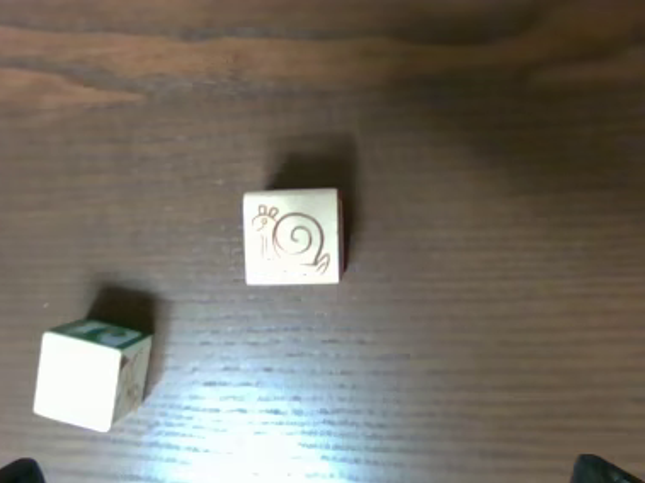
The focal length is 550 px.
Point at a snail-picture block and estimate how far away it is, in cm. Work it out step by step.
Location: (291, 215)
Edge pixels: (245, 237), (341, 237)
Size in pixels = 341 - 245 = 96 px
Physical size ≈ 3.0 cm
Distance from the camera = focal length · physical size / size in pixels = 550 · 3.0 / 96 = 17.2 cm
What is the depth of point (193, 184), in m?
0.207
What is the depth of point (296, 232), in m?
0.174
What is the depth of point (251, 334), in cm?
21.2
